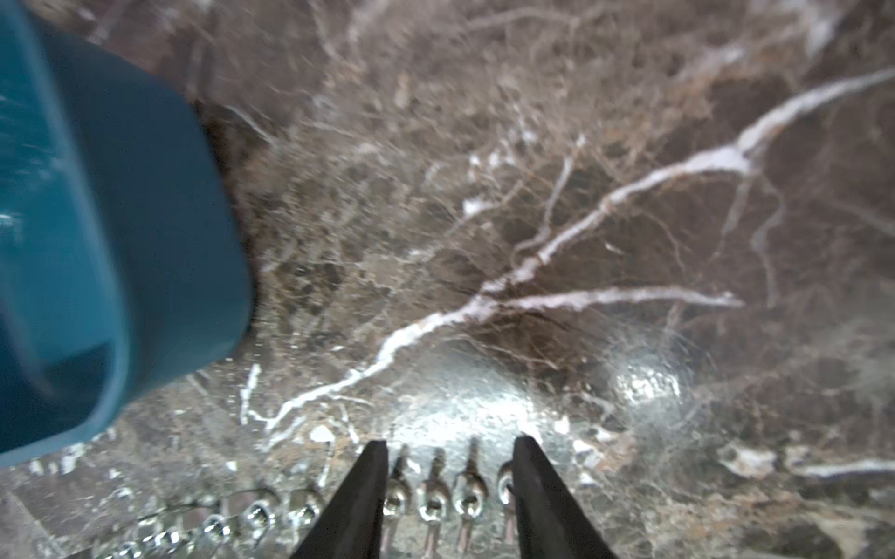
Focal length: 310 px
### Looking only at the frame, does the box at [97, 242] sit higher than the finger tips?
Yes.

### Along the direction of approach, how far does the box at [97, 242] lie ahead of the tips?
~0.031 m.

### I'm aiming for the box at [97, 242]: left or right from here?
Left.

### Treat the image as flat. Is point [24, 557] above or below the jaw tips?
Below.

